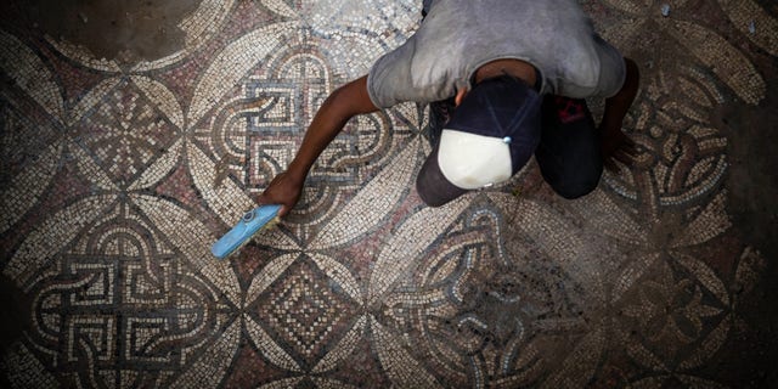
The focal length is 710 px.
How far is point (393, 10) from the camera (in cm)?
169.1
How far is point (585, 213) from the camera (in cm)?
164.4
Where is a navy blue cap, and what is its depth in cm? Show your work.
Location: (483, 140)
Edges: (424, 201), (533, 89)
Size in the image = sqrt((533 - 424)^2 + (201 - 89)^2) = 156 px
True size: about 24.8 cm
Depth = focal length * true size / size in the image = 710 * 24.8 / 156 = 112.9 cm
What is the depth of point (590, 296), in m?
1.622
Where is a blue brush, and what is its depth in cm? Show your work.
Location: (246, 230)
Edges: (214, 254), (280, 206)
Size in the image = sqrt((280 - 214)^2 + (254 - 206)^2) = 82 px
True size: about 17.8 cm
Depth = focal length * true size / size in the image = 710 * 17.8 / 82 = 154.1 cm
